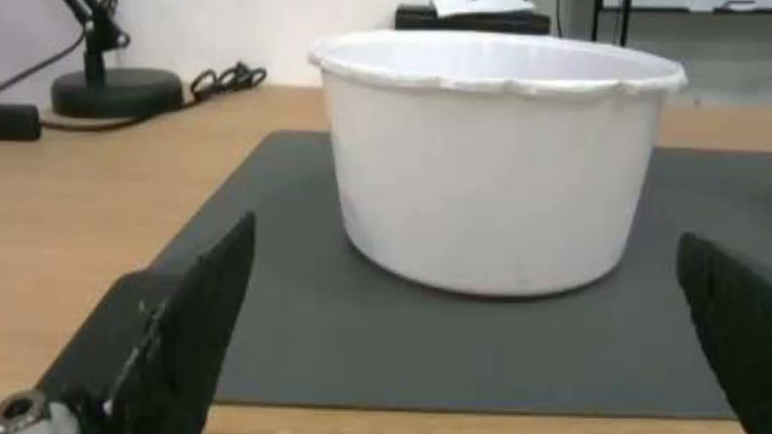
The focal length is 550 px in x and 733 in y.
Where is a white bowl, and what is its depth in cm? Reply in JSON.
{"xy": [491, 152], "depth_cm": 27.2}
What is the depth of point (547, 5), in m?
2.792
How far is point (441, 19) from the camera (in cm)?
69.2
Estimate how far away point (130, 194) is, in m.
0.438
